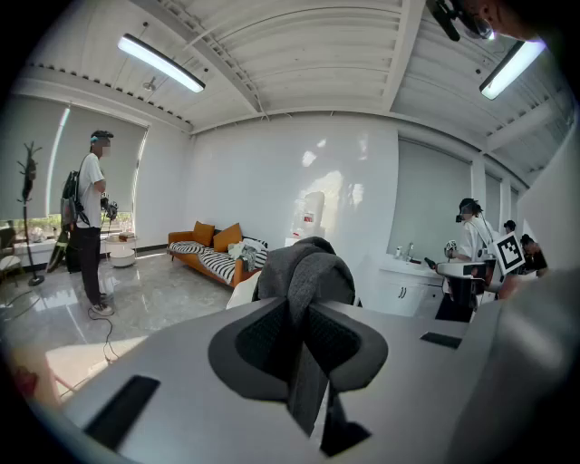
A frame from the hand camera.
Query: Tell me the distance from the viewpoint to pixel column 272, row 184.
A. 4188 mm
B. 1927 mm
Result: B
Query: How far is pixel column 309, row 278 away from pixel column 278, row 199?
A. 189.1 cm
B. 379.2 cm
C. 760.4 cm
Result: A
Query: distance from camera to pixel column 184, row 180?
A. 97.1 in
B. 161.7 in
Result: A
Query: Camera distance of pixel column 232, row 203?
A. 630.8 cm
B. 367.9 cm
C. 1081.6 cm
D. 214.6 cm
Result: D
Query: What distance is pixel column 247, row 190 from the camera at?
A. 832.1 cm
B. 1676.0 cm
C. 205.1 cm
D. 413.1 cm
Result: C
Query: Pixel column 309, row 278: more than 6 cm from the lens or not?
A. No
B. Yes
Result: B
